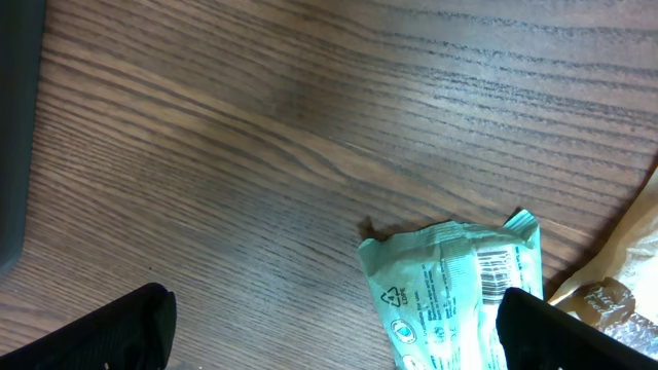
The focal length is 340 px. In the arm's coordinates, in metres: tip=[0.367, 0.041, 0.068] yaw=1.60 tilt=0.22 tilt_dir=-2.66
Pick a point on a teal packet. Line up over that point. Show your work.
Teal packet: at (442, 270)
Spot straight below the gripper: (342, 215)
Gap right in the image: about 0.046 m
Gap up in the image: about -0.016 m
Image right, in the arm's axes = (cos(yaw), sin(yaw)) = (cos(1.60), sin(1.60)) = (-0.029, 1.000)
Image up, in the arm's axes = (-sin(yaw), cos(yaw)) = (-1.000, -0.029)
Move = gap right * image right + gap up * image up = 0.046 * (-0.029, 1.000) + (-0.016) * (-1.000, -0.029) = (0.015, 0.046) m
Target = tip + move = (0.367, 0.041) + (0.015, 0.046) = (0.382, 0.087) m
Length of the move = sqrt(0.015^2 + 0.046^2) = 0.048 m
Lined up before moving (within 0.02 m)? 0.048 >= 0.02, so no
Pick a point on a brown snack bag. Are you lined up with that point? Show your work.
Brown snack bag: at (609, 293)
Spot straight below the gripper: (342, 215)
Gap right in the image: about 0.116 m
Gap up in the image: about -0.024 m
Image right, in the arm's axes = (cos(yaw), sin(yaw)) = (cos(1.60), sin(1.60)) = (-0.029, 1.000)
Image up, in the arm's axes = (-sin(yaw), cos(yaw)) = (-1.000, -0.029)
Move = gap right * image right + gap up * image up = 0.116 * (-0.029, 1.000) + (-0.024) * (-1.000, -0.029) = (0.021, 0.117) m
Target = tip + move = (0.367, 0.041) + (0.021, 0.117) = (0.388, 0.158) m
Length of the move = sqrt(0.021^2 + 0.117^2) = 0.119 m
Lined up (within 0.02 m)? 0.119 >= 0.02, so no
